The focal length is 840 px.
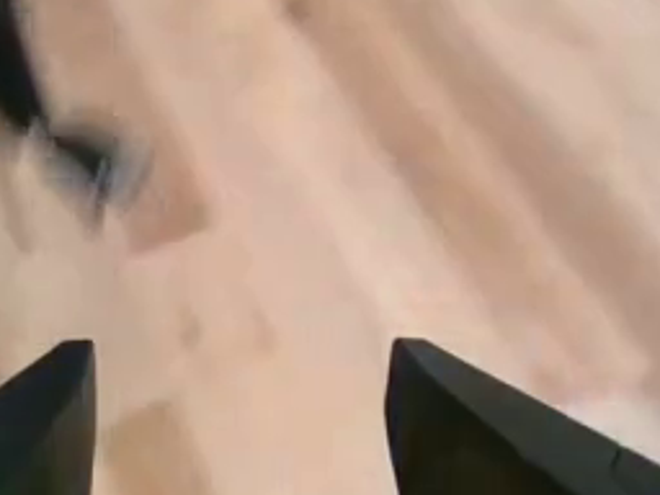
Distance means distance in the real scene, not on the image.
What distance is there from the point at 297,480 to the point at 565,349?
0.412 feet

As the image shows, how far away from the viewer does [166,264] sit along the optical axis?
1.312ft

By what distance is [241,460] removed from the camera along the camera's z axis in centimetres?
35.0

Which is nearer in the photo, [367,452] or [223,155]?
[367,452]

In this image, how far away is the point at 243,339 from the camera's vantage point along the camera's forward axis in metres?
0.379

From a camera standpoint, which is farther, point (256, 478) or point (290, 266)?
point (290, 266)

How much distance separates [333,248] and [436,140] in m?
0.080

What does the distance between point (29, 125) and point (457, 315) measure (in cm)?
20.6

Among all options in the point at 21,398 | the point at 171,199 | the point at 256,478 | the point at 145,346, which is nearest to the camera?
the point at 21,398

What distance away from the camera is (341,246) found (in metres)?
0.404

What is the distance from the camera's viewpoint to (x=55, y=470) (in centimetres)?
7.8

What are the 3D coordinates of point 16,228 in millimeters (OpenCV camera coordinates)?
(-163, -10, 414)

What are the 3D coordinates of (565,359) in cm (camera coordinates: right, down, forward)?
(9.5, 4.6, 37.2)

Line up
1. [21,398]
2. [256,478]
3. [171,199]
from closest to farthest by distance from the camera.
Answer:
[21,398] < [256,478] < [171,199]

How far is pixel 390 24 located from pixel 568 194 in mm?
139

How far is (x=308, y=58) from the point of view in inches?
18.38

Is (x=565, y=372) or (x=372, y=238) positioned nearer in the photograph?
(x=565, y=372)

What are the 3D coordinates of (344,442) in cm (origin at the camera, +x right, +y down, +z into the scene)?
(0.4, 8.0, 35.4)

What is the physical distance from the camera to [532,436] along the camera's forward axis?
0.081 metres

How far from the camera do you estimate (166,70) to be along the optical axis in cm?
46.6

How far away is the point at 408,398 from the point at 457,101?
0.363 meters

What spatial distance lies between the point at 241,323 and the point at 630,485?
31.8 cm

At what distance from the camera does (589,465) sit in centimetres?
7.5
